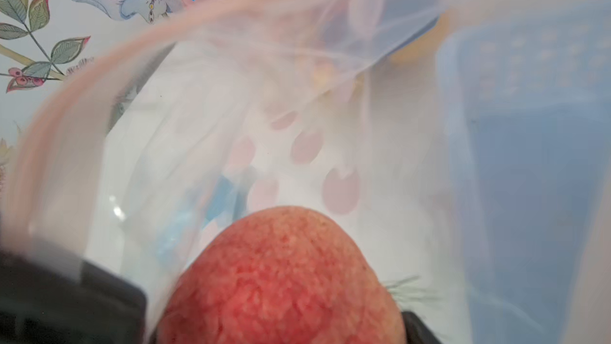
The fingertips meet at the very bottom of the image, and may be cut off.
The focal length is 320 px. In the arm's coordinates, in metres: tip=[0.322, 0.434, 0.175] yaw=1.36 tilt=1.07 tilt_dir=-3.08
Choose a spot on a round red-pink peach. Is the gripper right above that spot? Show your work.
Round red-pink peach: pixel (283, 323)
Where the gripper would land: (286, 332)
Gap right in the picture ~ 0.012 m
Gap up in the picture ~ 0.000 m
Picture right, in the arm's axes = (cos(yaw), sin(yaw)) = (cos(1.36), sin(1.36)) = (0.209, 0.978)
Picture up, in the arm's axes = (-sin(yaw), cos(yaw)) = (-0.978, 0.209)
Move = gap right * picture right + gap up * picture up = 0.012 * (0.209, 0.978) + 0.000 * (-0.978, 0.209) = (0.003, 0.012) m
New position = tip + move = (0.322, 0.434) + (0.003, 0.012) = (0.325, 0.446) m
Distance to move = sqrt(0.003**2 + 0.012**2) = 0.012 m
Lined up (within 0.02 m)? 0.012 < 0.02, so yes
